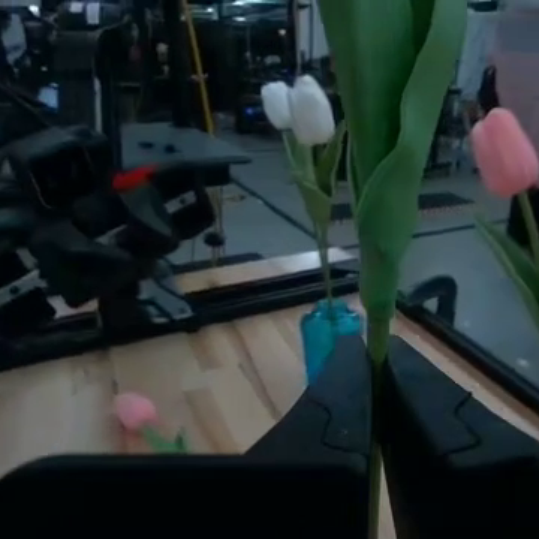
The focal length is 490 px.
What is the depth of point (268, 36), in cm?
500.2
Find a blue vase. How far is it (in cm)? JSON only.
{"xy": [328, 324], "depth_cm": 51.1}
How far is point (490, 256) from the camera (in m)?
3.11
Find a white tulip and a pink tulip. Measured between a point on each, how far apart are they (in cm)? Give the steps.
White tulip: at (312, 113), depth ≈ 32.9 cm
Pink tulip: at (505, 154), depth ≈ 25.2 cm
Offset across the image ≈ 11.3 cm
Depth offset = 32.9 - 25.2 = 7.7 cm
Straight-line distance = √(offset across the image² + depth offset²) = √(11.3² + 7.7²) = 13.7 cm
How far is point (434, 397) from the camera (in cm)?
7.3
